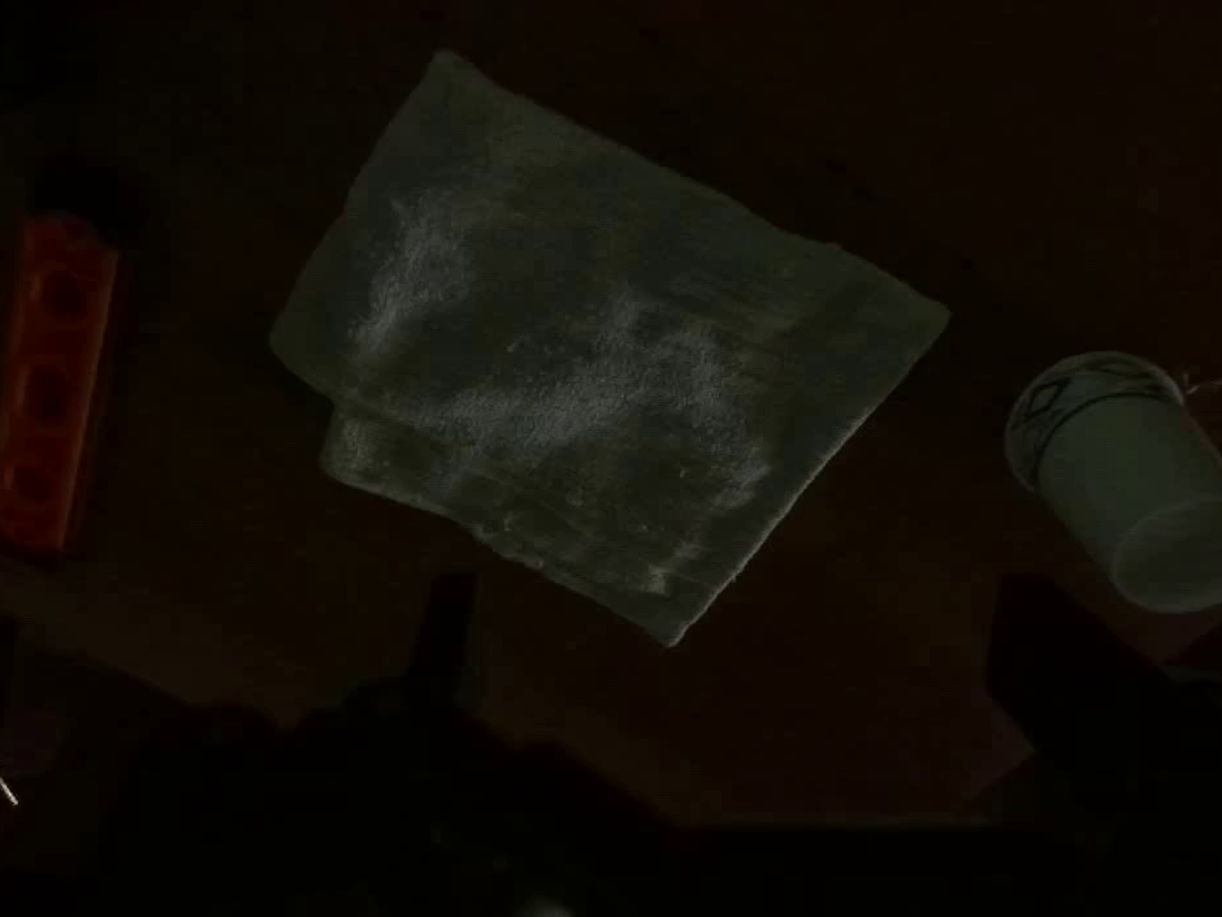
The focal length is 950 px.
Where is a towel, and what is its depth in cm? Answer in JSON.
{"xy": [603, 359], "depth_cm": 42.5}
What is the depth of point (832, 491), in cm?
45.2
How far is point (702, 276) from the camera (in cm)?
40.1
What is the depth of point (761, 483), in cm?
44.6
